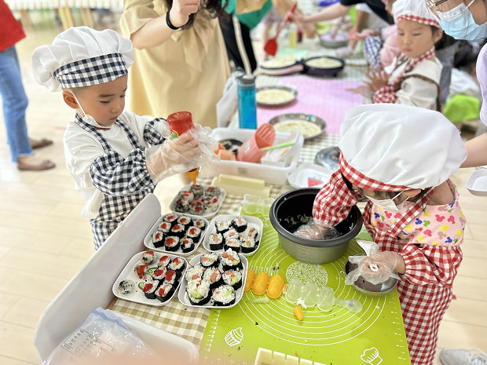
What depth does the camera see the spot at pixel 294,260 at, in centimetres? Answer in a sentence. The depth of the spot at pixel 294,260 is 125.6 cm.
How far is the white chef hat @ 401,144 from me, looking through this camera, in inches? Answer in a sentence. From the lens, the white chef hat @ 401,144 is about 38.5 in away.
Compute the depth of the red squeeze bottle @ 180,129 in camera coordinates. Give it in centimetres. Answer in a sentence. Measured from the camera, the red squeeze bottle @ 180,129 is 122.2 cm away.
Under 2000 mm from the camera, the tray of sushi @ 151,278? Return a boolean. True
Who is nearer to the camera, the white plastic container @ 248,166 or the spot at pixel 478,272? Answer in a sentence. Between the white plastic container @ 248,166 and the spot at pixel 478,272, the one closer to the camera is the white plastic container @ 248,166.
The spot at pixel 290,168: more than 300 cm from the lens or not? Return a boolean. False
